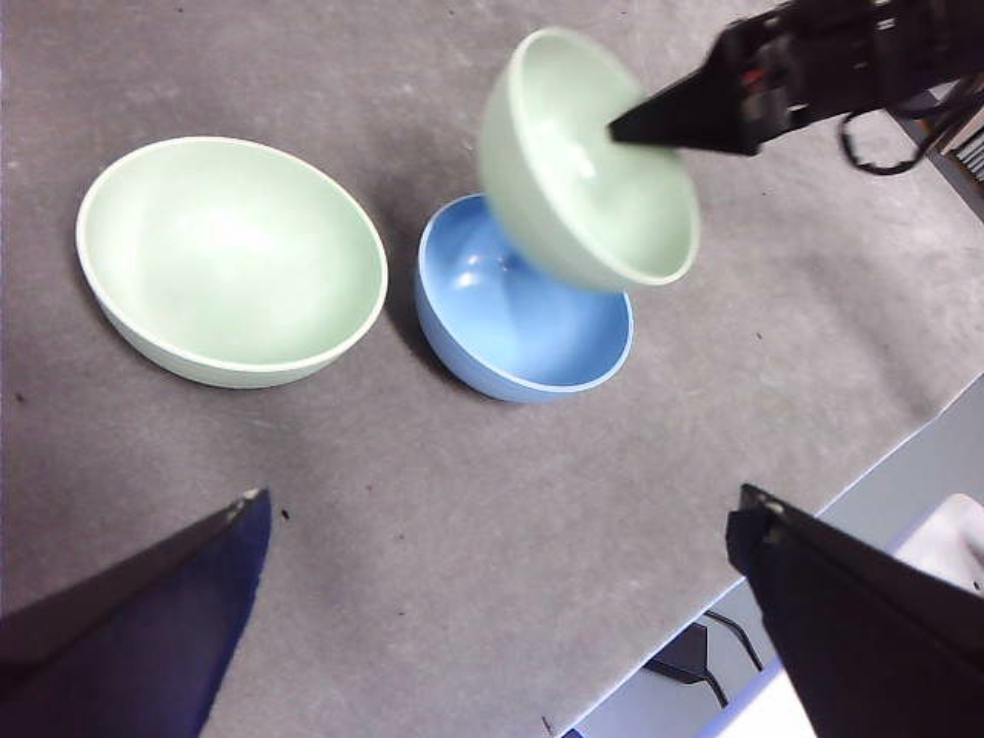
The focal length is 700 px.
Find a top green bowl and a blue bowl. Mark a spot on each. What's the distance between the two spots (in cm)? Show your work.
Top green bowl: at (600, 211), depth: about 40.7 cm
Blue bowl: at (525, 337), depth: about 43.4 cm
Difference across the image: about 8.4 cm
Depth difference = 43.4 - 40.7 = 2.7 cm
Total distance = sqrt(difference across the image^2 + depth difference^2) = sqrt(8.4^2 + 2.7^2) = 8.8 cm
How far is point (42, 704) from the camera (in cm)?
7.1
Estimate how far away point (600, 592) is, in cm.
38.2
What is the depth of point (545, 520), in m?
0.390
